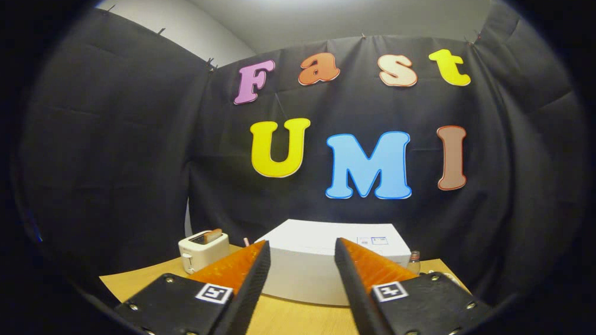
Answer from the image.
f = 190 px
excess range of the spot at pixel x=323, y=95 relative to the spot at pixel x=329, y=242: 0.356 meters
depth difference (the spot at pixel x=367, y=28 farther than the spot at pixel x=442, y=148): 1.048 meters
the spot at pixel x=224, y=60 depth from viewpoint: 1.909 meters
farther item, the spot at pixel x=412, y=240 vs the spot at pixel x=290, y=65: the spot at pixel x=290, y=65
